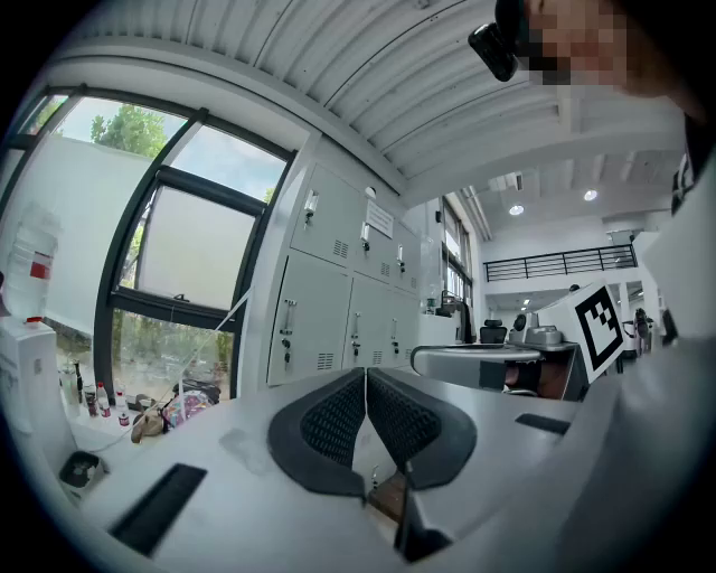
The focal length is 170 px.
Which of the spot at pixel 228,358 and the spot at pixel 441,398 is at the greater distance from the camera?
The spot at pixel 228,358, by depth.
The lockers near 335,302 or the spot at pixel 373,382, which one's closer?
The spot at pixel 373,382 is nearer the lens.
